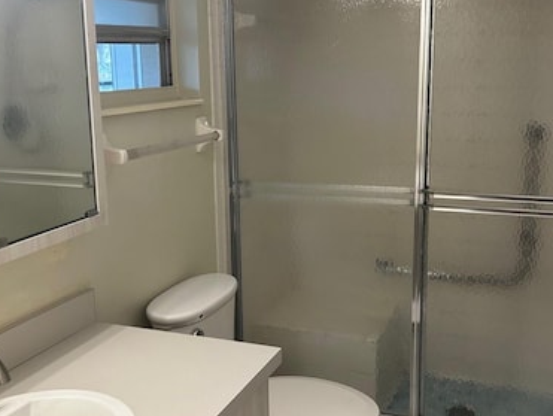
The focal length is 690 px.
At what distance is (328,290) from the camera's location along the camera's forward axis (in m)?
2.74

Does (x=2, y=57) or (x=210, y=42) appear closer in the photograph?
(x=2, y=57)

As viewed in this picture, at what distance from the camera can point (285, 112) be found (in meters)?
2.68

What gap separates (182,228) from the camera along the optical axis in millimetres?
2473

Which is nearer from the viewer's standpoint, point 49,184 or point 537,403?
point 49,184

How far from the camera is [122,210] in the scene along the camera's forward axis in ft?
6.91

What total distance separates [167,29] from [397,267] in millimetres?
1206

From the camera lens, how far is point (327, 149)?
2645mm

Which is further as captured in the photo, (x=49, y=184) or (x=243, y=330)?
(x=243, y=330)

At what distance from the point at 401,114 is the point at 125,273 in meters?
1.12

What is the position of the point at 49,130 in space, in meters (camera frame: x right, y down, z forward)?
(-0.54, -0.19, 1.66)

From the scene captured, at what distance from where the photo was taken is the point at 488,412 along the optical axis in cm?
259

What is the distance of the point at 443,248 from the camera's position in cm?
252

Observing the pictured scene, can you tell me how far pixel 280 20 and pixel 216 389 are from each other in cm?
155

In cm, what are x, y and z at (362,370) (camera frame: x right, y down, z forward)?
(34, 64, 275)

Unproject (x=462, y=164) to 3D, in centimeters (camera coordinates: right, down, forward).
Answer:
(65, -15, 244)

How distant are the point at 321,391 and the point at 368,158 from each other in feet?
2.82

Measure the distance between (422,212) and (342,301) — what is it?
1.63 feet

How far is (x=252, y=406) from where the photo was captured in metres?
1.66

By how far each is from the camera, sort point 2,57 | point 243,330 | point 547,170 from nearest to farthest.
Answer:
point 2,57
point 547,170
point 243,330

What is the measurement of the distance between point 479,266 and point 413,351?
415mm

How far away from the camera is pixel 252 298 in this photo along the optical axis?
9.33ft

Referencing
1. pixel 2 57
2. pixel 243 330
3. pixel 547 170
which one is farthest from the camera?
pixel 243 330
